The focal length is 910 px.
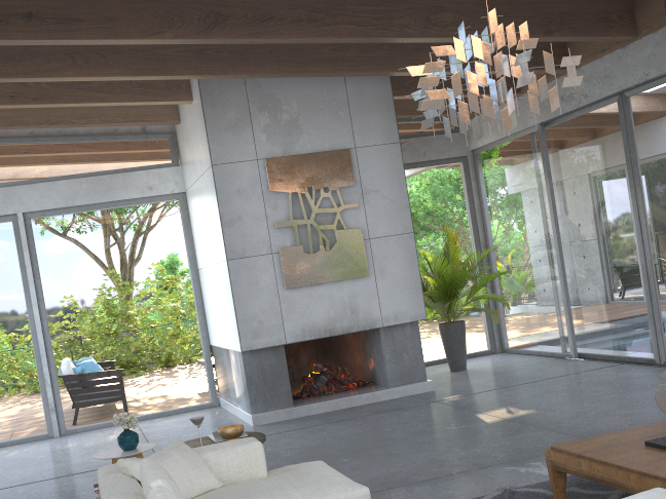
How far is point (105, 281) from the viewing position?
35.9 feet

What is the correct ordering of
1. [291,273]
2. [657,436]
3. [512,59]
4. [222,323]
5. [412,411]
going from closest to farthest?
[512,59]
[657,436]
[412,411]
[291,273]
[222,323]

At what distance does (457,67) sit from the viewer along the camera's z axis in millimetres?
4237

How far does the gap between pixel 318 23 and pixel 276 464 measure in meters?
3.66

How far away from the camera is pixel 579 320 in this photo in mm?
10510

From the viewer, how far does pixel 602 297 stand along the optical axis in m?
9.99

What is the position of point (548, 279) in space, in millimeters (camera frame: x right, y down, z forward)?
(2553, 364, 10887)

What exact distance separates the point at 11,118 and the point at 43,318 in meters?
2.33

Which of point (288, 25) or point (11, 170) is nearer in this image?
point (288, 25)

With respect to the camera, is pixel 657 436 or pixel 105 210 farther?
pixel 105 210

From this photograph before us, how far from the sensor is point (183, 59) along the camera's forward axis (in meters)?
8.60

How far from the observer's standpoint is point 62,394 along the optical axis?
10.7 meters

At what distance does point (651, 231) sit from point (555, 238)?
64.5 inches

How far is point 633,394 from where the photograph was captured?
7.78 m

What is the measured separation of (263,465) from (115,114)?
6.25 metres

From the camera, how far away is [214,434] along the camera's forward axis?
6109 mm

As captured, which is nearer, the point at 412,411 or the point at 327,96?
the point at 412,411

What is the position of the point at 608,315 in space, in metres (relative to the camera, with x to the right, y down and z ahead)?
(2.99, 0.72, 9.93)

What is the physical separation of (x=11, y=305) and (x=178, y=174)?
8.30 feet

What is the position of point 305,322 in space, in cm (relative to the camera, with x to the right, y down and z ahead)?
(-28, 76, 939)

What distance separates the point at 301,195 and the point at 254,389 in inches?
81.2

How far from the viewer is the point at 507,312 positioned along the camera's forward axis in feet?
39.4

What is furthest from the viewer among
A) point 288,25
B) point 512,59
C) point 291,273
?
point 291,273
